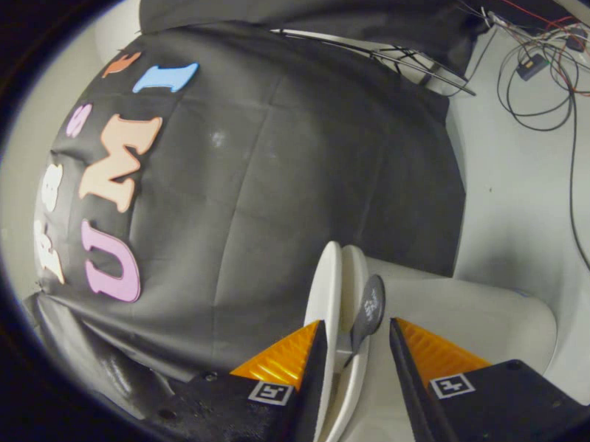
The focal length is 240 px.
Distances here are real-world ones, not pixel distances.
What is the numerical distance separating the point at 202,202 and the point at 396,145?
58.9 cm

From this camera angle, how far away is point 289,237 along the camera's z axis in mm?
632

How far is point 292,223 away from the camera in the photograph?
0.629m

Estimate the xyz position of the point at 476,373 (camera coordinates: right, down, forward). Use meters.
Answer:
(0.061, 0.068, 0.050)

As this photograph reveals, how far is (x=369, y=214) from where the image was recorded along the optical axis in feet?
2.018

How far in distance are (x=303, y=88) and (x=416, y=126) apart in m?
0.374

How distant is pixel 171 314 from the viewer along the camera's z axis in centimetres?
66.2

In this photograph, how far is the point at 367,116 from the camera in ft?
1.993

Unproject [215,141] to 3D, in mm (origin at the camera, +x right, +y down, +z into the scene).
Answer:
(-250, -260, 641)

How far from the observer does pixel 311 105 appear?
2.001 feet

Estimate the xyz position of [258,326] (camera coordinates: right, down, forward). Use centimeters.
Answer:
(-13.6, 37.1, 67.1)

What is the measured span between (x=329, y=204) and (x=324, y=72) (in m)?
0.488

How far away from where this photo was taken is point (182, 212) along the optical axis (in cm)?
66.1

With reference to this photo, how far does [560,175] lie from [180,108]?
1.005m

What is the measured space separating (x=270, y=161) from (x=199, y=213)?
26.4cm

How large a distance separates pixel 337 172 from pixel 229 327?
25.18 inches

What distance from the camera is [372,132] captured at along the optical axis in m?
0.607

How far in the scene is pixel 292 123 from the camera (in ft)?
2.018
